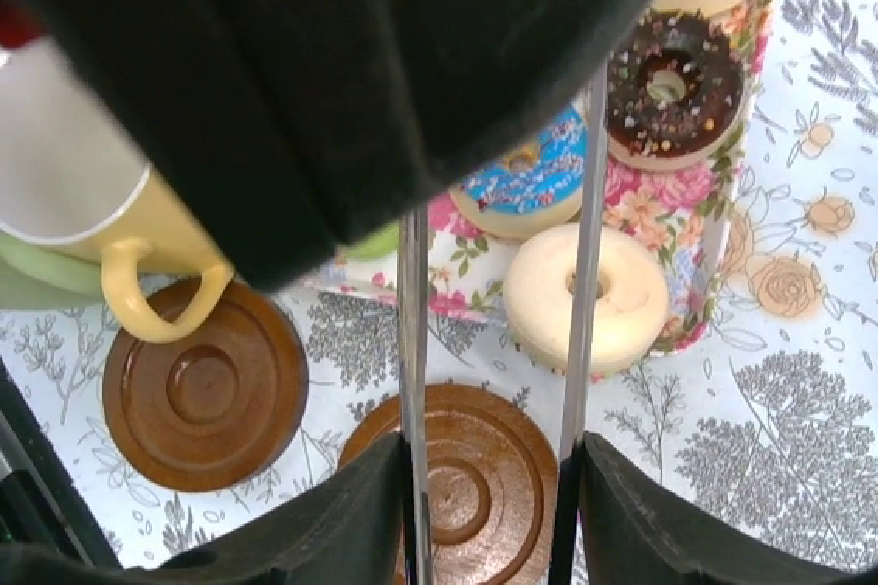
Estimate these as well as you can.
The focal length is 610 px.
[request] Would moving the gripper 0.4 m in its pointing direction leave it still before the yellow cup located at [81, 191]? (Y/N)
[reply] N
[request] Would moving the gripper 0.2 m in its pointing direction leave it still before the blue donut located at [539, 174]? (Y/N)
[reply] N
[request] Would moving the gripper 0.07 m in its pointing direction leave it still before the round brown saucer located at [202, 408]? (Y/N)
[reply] Y
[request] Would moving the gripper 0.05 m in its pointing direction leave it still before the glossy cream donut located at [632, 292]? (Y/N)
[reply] Y
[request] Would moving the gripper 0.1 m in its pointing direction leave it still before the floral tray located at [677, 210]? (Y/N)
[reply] Y
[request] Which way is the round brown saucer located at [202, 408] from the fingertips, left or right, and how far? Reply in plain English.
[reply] 0.15 m left or so.
